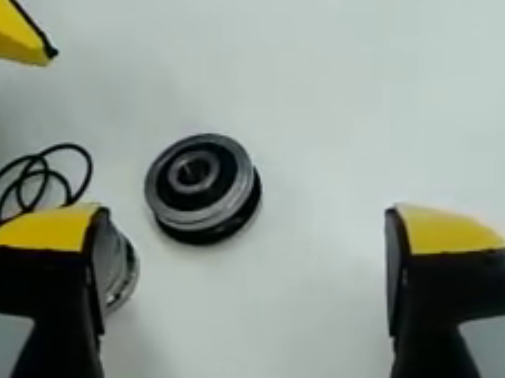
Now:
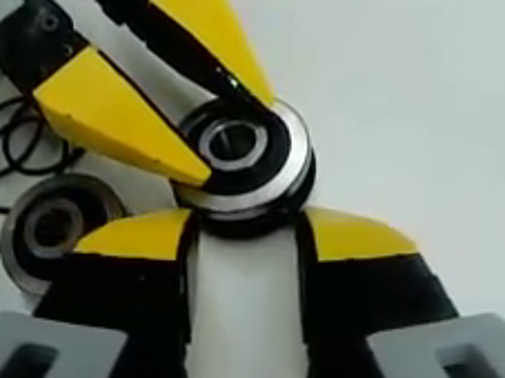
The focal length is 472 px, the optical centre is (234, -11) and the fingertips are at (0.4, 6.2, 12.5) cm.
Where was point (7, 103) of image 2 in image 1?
[19, 160]
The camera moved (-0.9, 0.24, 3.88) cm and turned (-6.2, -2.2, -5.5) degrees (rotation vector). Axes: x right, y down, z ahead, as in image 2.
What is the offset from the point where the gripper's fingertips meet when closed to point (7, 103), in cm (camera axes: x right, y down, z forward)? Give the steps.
Match in image 1: (19, 160)
Lens distortion: too large to triangulate
Depth ~ 18.5 cm
Right of the camera ~ -9.9 cm
Down from the camera ~ 5.0 cm
From the fingertips = (right, down, depth) - fingertips = (-9.9, 5.0, 18.5) - (0.4, 6.2, 12.5) = (-10.3, -1.2, 6.0) cm
Between the fingers? no
